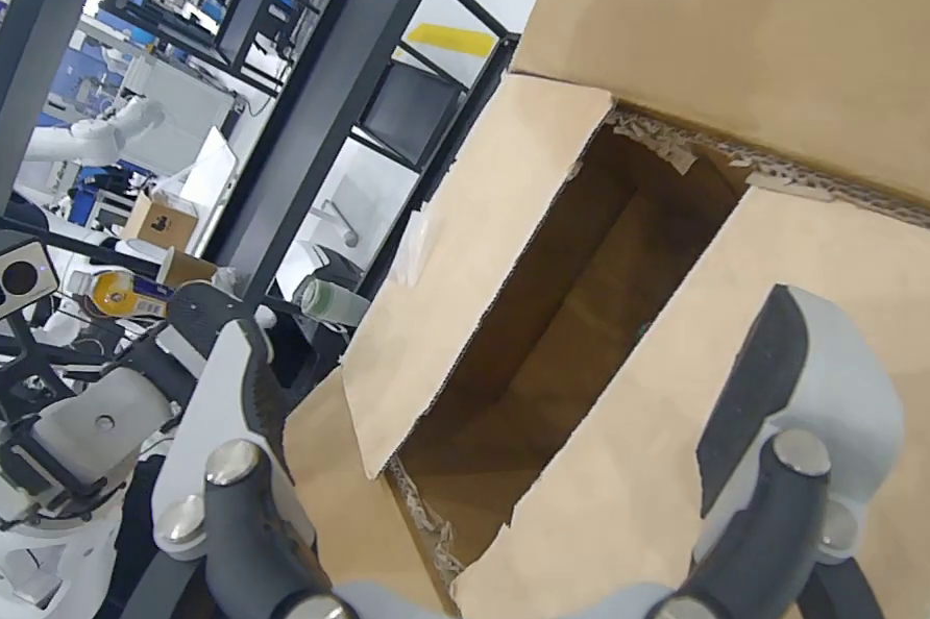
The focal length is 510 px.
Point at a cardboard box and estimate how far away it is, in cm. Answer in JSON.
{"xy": [163, 218], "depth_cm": 137.7}
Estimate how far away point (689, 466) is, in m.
0.17
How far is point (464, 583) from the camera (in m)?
0.22
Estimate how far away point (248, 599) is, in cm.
6.3
